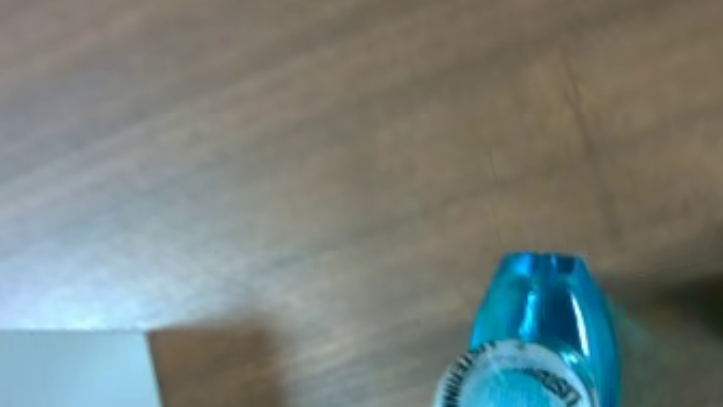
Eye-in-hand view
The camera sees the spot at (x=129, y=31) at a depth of 403 millimetres.
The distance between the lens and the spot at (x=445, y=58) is 334 millimetres.
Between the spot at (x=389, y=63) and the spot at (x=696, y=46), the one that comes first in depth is the spot at (x=696, y=46).
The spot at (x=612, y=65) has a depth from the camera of 304 millimetres.
